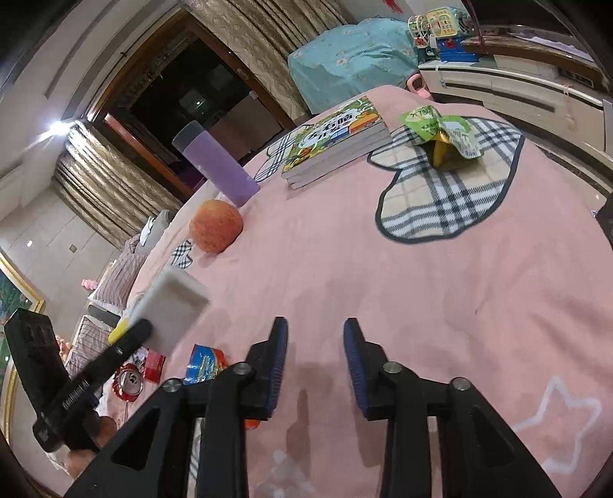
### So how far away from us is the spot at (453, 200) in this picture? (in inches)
Approximately 6.1 in.

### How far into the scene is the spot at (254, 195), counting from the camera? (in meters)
It's 0.429 m away.

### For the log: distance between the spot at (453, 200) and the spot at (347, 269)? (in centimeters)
About 10.2 cm.

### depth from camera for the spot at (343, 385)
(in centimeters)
About 13.2 cm.

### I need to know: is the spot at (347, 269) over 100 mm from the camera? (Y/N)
Y.

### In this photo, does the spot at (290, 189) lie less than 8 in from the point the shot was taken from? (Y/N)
N.

